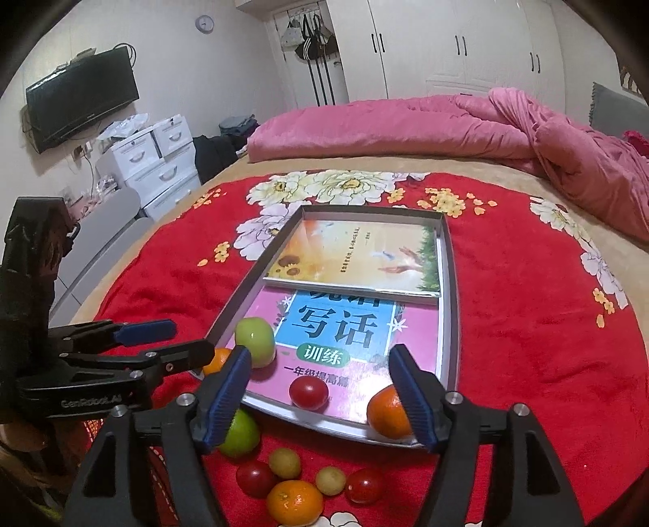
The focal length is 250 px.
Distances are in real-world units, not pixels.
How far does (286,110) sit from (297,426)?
3576 mm

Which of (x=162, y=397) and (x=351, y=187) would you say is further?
(x=351, y=187)

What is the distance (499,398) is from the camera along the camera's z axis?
6.11 inches

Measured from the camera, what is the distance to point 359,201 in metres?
0.406

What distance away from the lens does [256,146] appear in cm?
72.5

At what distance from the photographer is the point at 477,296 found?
9.10 inches

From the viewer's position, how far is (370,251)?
0.307 metres

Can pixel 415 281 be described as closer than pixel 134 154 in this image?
Yes

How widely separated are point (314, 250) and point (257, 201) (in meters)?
0.220

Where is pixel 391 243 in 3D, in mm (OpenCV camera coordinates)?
(91, -53, 314)

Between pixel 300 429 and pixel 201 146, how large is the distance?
1.718 meters

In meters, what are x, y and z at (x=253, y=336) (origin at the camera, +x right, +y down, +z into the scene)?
(-0.059, 0.046, 0.208)

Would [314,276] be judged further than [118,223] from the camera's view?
No

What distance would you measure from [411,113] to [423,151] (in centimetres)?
15.6

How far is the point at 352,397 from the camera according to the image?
19.0 cm

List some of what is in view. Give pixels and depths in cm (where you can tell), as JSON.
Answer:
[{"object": "corner mandarin", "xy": [385, 412], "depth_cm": 14.5}, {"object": "blanket", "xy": [527, 345], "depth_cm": 17.7}, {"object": "orange mandarin", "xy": [295, 503]}]

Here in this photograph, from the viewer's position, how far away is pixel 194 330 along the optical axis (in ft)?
0.924

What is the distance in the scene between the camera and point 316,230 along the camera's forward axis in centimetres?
36.0
